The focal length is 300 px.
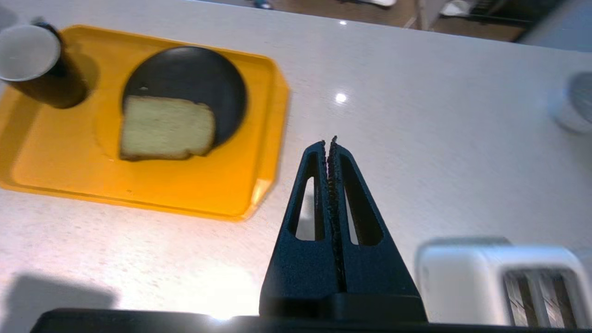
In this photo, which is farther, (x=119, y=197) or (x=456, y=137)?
(x=456, y=137)

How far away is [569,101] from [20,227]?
957 mm

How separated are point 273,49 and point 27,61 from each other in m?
0.39

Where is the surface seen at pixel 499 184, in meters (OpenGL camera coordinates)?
(0.362, -0.035, -0.534)

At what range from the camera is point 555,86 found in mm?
623

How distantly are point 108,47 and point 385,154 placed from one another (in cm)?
52.7

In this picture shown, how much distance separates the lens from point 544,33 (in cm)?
88.9

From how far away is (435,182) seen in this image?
520mm

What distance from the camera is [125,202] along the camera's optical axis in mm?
443

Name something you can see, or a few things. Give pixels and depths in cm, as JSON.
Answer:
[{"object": "white toaster", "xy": [499, 281], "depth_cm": 31.4}, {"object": "tray", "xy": [139, 184], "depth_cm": 45.9}]

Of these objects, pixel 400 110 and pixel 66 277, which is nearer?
pixel 66 277

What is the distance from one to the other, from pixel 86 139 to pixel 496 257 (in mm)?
592

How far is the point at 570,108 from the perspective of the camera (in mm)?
544

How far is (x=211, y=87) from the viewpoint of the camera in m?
0.51

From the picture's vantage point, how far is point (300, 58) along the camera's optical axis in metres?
0.57

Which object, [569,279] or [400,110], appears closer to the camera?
[569,279]

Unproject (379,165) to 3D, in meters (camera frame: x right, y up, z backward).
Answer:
(0.141, 0.000, -0.519)

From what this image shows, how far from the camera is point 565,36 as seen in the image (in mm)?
814
